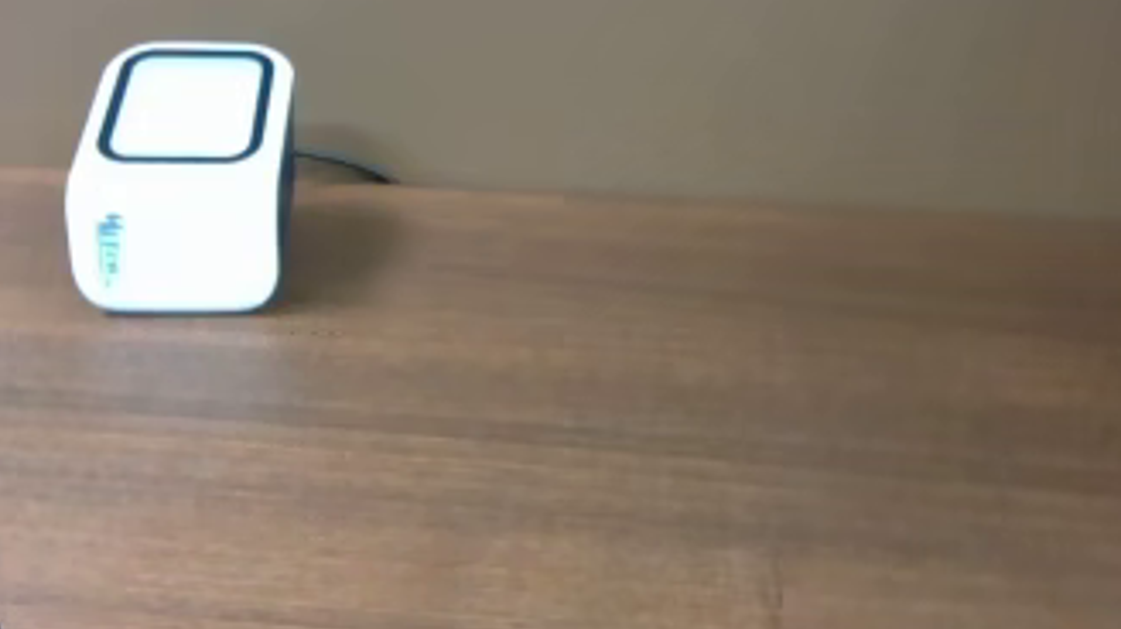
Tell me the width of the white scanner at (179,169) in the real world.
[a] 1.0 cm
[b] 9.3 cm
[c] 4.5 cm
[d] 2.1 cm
[b]
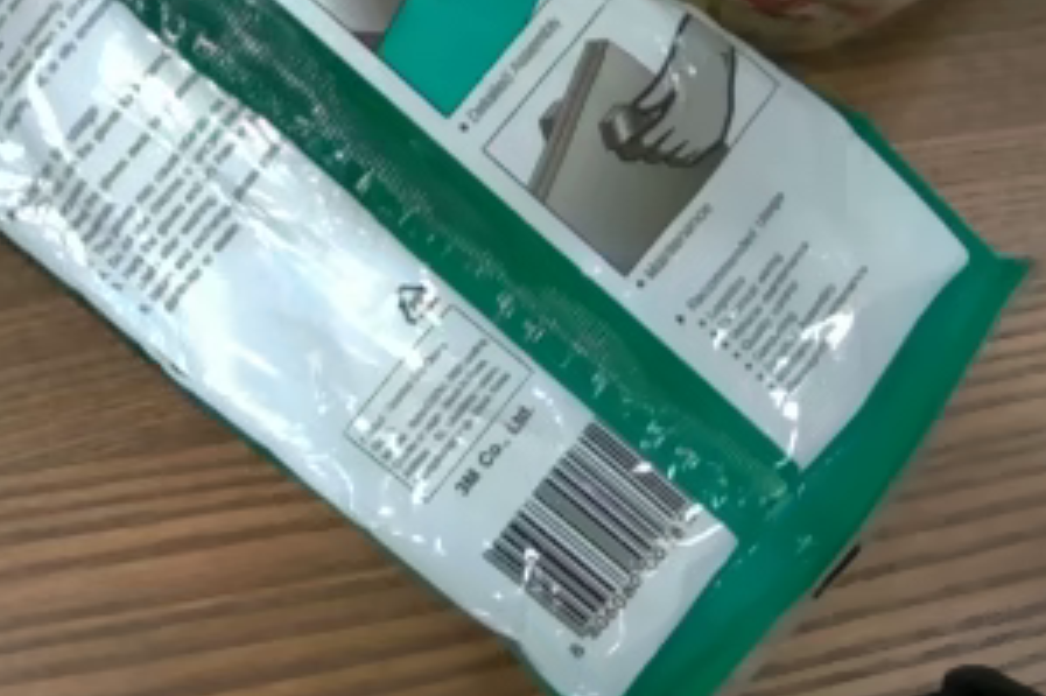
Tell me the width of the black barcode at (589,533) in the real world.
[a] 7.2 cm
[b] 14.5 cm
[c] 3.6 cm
[c]
